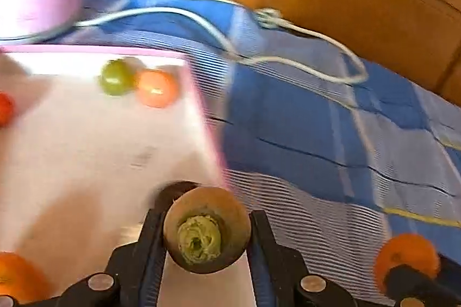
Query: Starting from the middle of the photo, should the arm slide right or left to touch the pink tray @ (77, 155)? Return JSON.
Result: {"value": "left"}
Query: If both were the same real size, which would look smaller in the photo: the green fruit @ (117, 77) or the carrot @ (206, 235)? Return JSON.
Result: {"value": "the green fruit"}
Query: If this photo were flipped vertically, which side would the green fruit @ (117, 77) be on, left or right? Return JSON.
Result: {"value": "left"}
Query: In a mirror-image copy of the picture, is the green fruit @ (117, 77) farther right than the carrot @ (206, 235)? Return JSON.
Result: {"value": "yes"}
